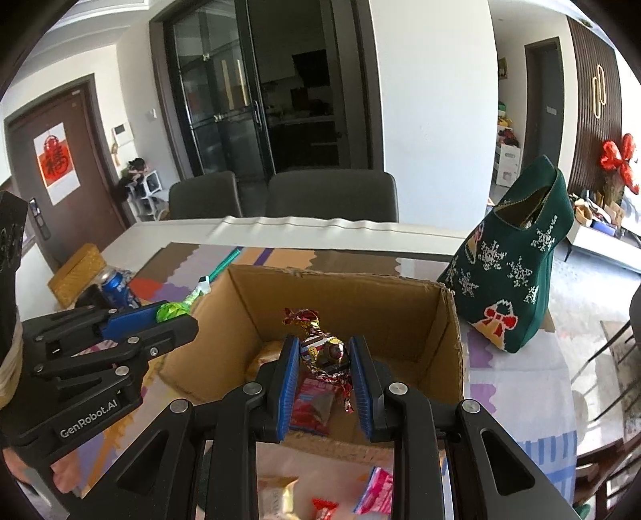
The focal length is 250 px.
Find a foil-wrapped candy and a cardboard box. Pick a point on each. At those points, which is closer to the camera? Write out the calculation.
Foil-wrapped candy: at (323, 353), depth ~ 11.4 cm
Cardboard box: at (408, 324), depth ~ 24.3 cm
Comparison: 11.4 < 24.3
Closer to the camera: foil-wrapped candy
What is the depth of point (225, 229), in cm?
66.9
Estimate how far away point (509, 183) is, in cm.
245.6
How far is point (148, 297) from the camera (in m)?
0.470
